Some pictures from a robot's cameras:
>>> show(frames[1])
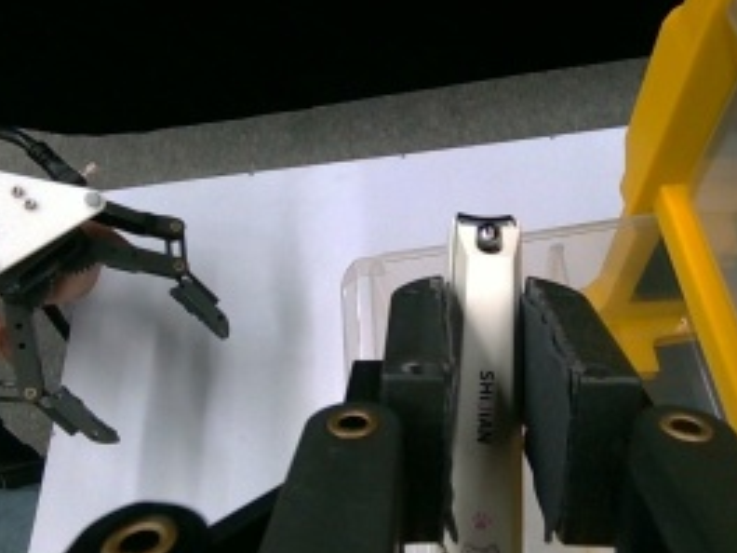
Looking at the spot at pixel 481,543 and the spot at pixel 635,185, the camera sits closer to the spot at pixel 481,543.
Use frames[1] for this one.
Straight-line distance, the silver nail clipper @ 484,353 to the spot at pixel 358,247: thirty-eight centimetres.
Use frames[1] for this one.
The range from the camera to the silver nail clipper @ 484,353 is nine centimetres.
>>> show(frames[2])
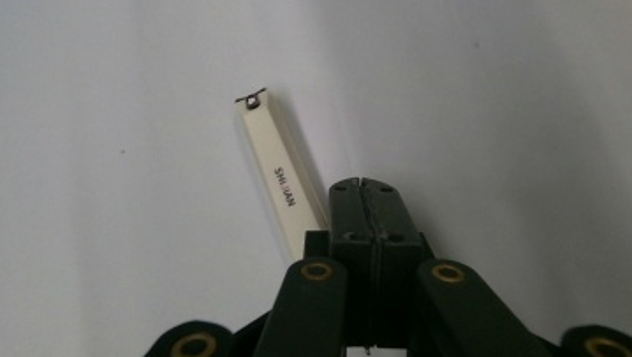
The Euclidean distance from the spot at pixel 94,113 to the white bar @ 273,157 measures seven centimetres.
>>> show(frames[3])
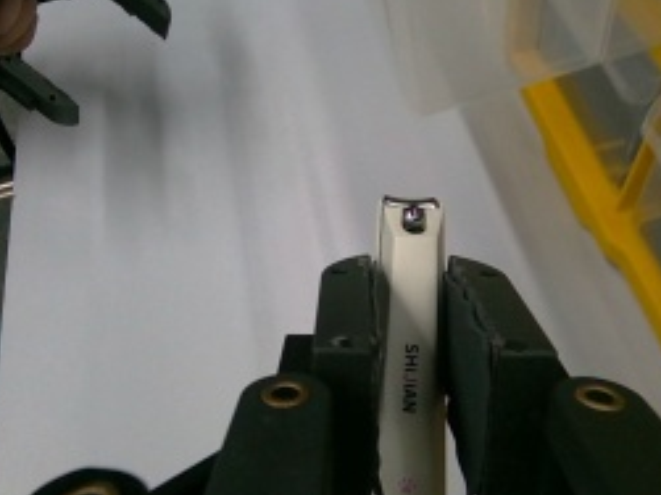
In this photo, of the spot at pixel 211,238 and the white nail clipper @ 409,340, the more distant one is the spot at pixel 211,238.
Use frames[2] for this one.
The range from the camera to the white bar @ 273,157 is twelve centimetres.
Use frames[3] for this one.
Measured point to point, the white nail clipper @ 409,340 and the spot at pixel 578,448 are four centimetres apart.
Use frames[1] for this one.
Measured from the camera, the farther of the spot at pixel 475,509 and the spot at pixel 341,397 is the spot at pixel 341,397.
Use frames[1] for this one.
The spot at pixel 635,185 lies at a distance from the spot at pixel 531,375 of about fourteen centimetres.
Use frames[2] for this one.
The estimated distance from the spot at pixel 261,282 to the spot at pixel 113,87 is nine centimetres.
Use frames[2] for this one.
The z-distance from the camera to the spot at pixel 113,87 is fourteen centimetres.
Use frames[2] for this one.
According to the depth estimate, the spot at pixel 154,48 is fourteen centimetres from the camera.
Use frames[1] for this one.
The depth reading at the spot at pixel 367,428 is seven centimetres.
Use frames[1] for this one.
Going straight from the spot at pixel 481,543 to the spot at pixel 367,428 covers three centimetres.
